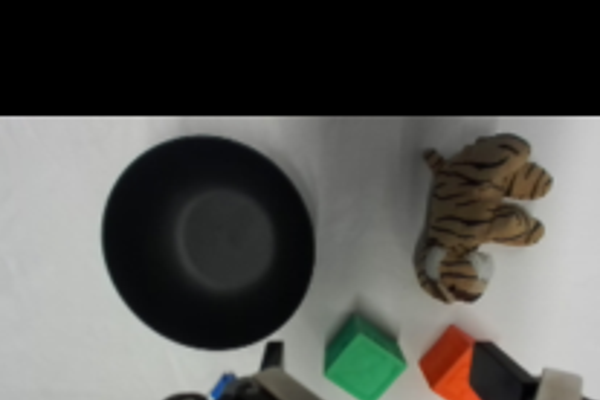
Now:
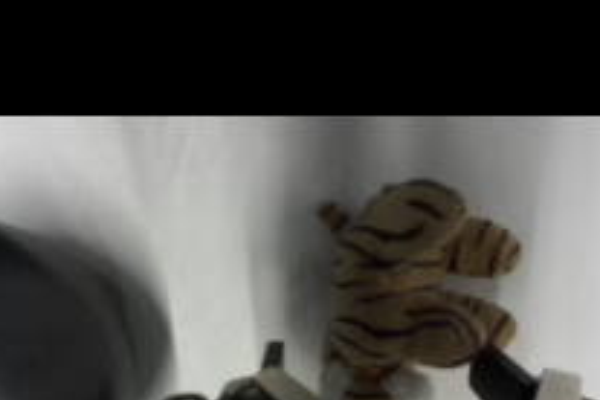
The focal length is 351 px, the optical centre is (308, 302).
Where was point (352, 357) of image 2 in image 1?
[449, 238]
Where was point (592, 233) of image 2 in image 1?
[593, 176]
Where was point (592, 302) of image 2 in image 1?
[588, 221]
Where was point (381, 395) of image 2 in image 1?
[464, 262]
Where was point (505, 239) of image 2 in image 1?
[544, 174]
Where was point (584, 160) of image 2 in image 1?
[593, 129]
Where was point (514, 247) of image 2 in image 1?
[549, 179]
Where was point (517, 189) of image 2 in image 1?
[549, 146]
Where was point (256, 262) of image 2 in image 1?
[379, 186]
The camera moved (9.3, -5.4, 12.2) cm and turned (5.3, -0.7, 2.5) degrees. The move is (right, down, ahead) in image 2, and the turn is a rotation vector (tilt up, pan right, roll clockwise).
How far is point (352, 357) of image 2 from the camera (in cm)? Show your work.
Match in image 1: (449, 238)
Lens distortion: small
Without the rotation = (449, 238) rotated by (-5.3, 0.7, -2.5) degrees = (450, 265)
Parallax in x = 450 - 352 = 98 px
Pixels from centre = 450 - 308 = 142 px
Depth = (focal length · move right - pixels from centre · move ahead) / parallax = (351 · 9.3 - 142 · 12.2) / 98 = (3264.3 - 1732.4) / 98 = 1531.9 / 98 = 15.6 cm
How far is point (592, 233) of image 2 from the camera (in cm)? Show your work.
Match in image 1: (593, 176)
Lens distortion: small
Without the rotation = (593, 176) rotated by (-5.3, 0.7, -2.5) degrees = (587, 199)
Parallax in y = 199 - 233 = -34 px
Pixels from centre = 199 - 302 = -103 px
Depth = (focal length · move down - pixels from centre · move ahead) / parallax = (351 · (-5.4) - (-103) · 12.2) / (-34) = (-1895.4 - (-1256.6)) / (-34) = -638.8 / (-34) = 18.8 cm
